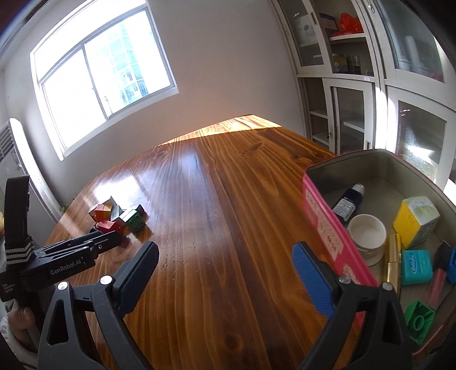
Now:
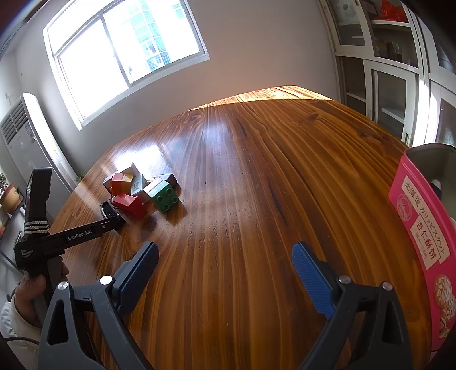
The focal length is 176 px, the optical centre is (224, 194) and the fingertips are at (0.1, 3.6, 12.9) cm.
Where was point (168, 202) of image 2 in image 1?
[137, 225]
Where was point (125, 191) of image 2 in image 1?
[106, 218]
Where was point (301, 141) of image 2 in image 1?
[238, 171]
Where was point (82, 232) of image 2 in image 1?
[75, 249]
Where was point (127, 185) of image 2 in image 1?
[107, 213]
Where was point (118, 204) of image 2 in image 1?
[102, 228]
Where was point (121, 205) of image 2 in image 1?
[104, 228]
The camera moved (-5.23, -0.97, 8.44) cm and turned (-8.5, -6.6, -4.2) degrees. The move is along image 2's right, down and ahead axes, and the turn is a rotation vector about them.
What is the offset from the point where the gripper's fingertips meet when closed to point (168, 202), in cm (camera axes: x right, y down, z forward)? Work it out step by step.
In image 1: (137, 225)
Lens distortion: too large to triangulate
Depth ≈ 23.3 cm
Right of the camera ≈ -7.7 cm
Down from the camera ≈ 1.0 cm
Offset = (right, down, depth) - fingertips = (-7.7, 1.0, 23.3) - (0.1, 3.6, 12.9) = (-7.8, -2.6, 10.4) cm
Between the fingers? no
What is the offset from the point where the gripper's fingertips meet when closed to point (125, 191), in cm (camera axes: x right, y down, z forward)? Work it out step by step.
In image 1: (106, 218)
Lens distortion: too large to triangulate
Depth ≈ 27.9 cm
Right of the camera ≈ -17.6 cm
Down from the camera ≈ -0.6 cm
Offset = (right, down, depth) - fingertips = (-17.6, -0.6, 27.9) - (0.1, 3.6, 12.9) = (-17.7, -4.2, 15.0) cm
Between the fingers? no
